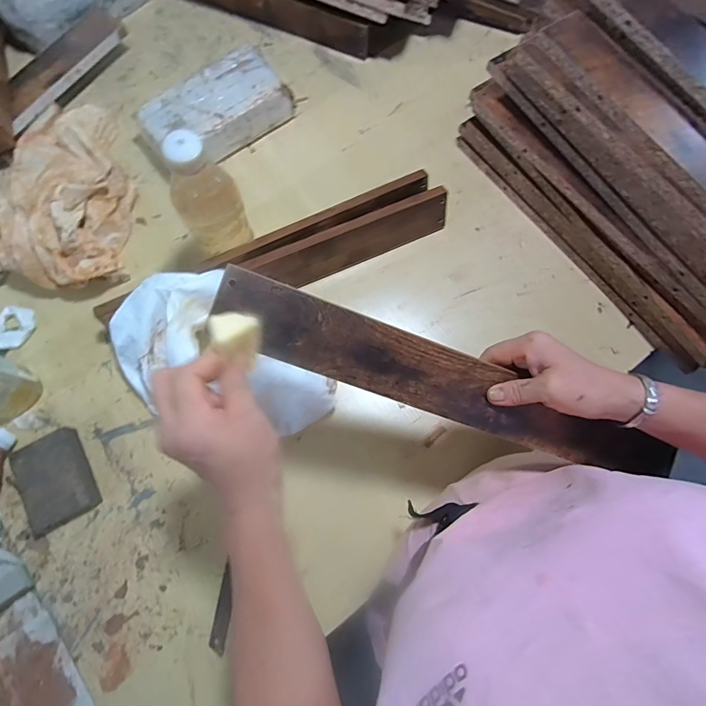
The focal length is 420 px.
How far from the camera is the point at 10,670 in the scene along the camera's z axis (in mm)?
483

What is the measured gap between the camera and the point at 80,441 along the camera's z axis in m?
0.529

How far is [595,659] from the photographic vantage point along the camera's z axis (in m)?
0.209

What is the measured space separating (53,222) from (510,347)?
575 millimetres

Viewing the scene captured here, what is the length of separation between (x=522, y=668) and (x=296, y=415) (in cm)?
34.5

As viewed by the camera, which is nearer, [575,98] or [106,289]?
[575,98]

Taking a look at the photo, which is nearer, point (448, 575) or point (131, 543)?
point (448, 575)

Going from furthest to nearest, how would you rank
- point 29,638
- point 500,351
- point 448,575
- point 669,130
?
point 29,638 > point 669,130 > point 500,351 > point 448,575

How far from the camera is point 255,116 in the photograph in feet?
2.001

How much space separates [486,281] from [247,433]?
0.432 meters

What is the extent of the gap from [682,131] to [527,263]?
218 millimetres

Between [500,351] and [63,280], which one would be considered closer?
[500,351]

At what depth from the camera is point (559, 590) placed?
245 mm

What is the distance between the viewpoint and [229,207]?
1.570 ft

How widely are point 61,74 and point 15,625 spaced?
75.3cm

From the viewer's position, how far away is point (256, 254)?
0.543 metres

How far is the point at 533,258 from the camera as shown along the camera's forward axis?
0.610 m

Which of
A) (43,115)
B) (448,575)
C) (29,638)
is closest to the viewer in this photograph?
(448,575)

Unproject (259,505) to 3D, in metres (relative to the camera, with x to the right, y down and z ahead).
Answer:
(-0.070, 0.113, 0.308)

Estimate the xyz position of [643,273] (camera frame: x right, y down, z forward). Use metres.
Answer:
(0.366, -0.100, 0.522)

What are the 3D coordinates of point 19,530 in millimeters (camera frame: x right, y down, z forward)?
(-405, 216, 505)

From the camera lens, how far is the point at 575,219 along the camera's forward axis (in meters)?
0.565

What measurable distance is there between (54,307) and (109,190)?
18.7 cm
